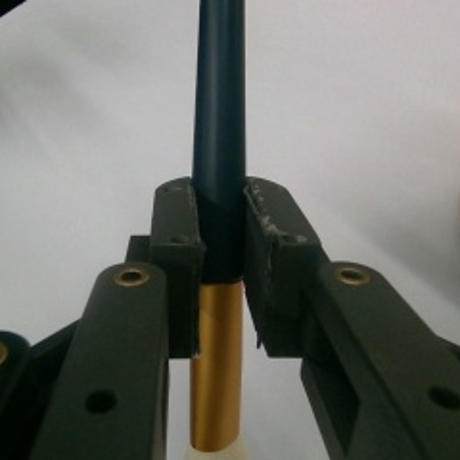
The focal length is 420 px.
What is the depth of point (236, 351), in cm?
9.6
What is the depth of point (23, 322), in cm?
24.1
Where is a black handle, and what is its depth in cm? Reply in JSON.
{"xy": [219, 123], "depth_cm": 9.4}
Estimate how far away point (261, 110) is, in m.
0.280
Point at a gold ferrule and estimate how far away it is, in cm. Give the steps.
Position in the image: (217, 368)
Opposite edges: (190, 367), (240, 367)
Span in pixels = 240 - 190 = 50 px
Physical span ~ 1.2 cm
Depth = focal length * physical span / span in pixels = 420 * 1.2 / 50 = 10.1 cm
